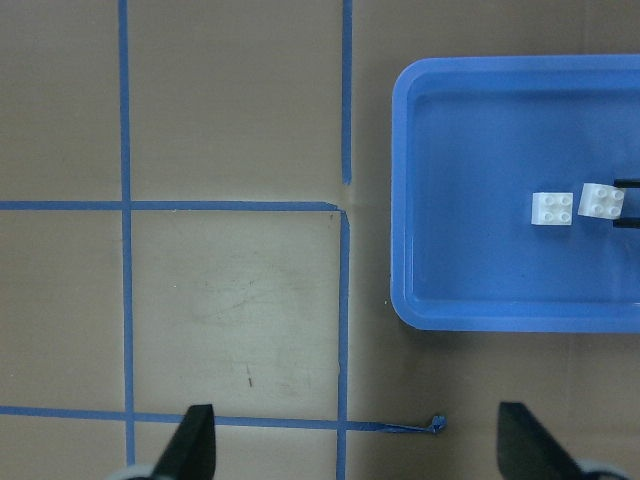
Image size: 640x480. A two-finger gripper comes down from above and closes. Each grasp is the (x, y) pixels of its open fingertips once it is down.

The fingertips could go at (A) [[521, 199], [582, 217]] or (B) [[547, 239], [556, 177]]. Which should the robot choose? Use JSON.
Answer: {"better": "B", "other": "blocked"}

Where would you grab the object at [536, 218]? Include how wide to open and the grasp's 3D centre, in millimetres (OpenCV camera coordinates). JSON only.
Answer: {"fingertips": [[538, 238], [557, 178]], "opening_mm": 64, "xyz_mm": [230, -34, 473]}

